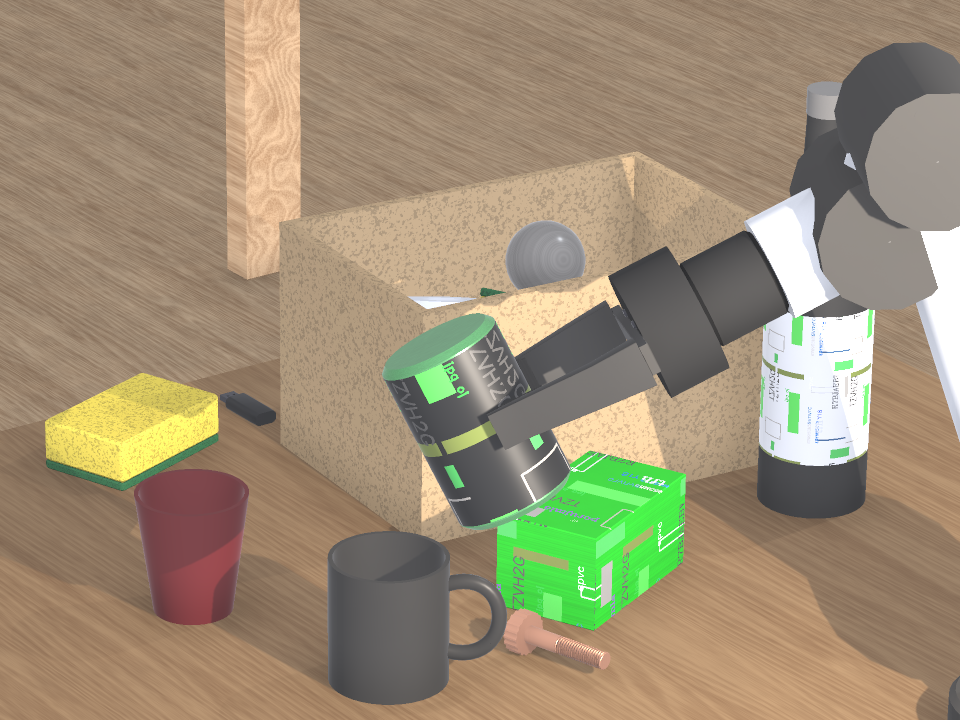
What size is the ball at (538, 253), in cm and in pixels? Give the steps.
Actual size ≈ 5.3 cm
Edges: (506, 260), (581, 244)
Size in the image = √((581 − 506)² + (260 − 244)²) = 77 px
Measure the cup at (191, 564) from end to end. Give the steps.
Actual size ≈ 10.4 cm
Edges: (191, 469), (191, 624)
Size in the image = 624 − 469 = 155 px
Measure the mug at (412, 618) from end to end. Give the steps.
Actual size ≈ 11.2 cm
Edges: (328, 618), (506, 618)
Size in the image = 506 − 328 = 178 px
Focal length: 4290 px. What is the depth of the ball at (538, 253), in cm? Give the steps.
Depth = focal length × actual size / size in the image = 4290 × 5.3 / 77 = 295.3 cm
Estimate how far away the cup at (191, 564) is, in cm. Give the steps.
Depth = focal length × actual size / size in the image = 4290 × 10.4 / 155 = 287.8 cm
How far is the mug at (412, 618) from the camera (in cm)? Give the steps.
Depth = focal length × actual size / size in the image = 4290 × 11.2 / 178 = 269.9 cm
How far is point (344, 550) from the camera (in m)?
2.73
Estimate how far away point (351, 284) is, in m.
2.93
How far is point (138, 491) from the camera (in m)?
2.79
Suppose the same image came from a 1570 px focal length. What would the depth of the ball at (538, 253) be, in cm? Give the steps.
Depth = focal length × actual size / size in the image = 1570 × 5.3 / 77 = 108.1 cm
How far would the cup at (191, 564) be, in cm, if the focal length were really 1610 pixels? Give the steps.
Depth = focal length × actual size / size in the image = 1610 × 10.4 / 155 = 108.0 cm
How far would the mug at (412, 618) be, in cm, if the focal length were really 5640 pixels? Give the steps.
Depth = focal length × actual size / size in the image = 5640 × 11.2 / 178 = 354.9 cm
